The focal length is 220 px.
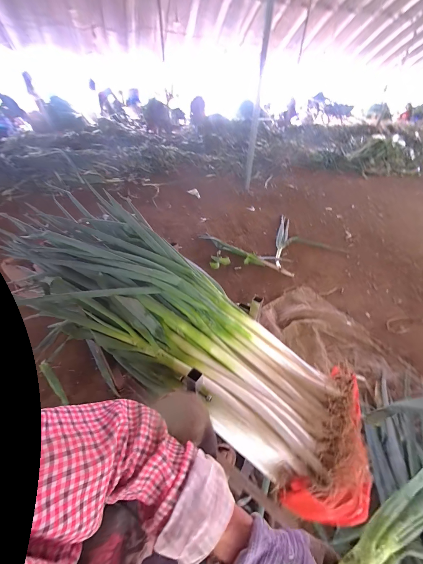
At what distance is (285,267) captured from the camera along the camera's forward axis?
1.47 meters

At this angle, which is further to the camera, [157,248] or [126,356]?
[157,248]

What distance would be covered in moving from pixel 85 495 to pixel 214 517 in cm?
15.0

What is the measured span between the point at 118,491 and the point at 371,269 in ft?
5.74

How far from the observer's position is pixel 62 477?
0.22 metres

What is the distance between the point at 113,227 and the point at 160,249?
161mm

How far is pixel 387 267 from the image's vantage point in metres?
1.54

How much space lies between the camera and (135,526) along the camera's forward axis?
0.31 m

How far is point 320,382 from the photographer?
0.54m

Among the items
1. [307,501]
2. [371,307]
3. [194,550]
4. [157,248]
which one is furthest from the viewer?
[371,307]

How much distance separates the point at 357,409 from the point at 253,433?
0.23 meters

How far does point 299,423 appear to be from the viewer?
1.549 ft

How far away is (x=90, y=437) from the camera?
265 mm

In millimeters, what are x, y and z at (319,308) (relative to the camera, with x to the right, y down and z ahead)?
(576, 139, 1198)

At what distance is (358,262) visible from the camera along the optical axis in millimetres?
1559

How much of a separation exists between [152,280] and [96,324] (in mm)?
167

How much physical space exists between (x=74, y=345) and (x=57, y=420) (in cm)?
83.4

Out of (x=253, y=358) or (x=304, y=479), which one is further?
(x=253, y=358)

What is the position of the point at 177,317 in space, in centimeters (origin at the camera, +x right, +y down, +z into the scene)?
(-8.5, 8.9, 56.4)

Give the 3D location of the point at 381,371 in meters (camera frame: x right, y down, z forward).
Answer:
(0.699, 0.370, 0.925)

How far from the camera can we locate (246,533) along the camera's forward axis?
0.27 m

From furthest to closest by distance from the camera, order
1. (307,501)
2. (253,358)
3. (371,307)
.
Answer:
(371,307)
(253,358)
(307,501)

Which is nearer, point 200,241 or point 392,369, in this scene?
point 392,369
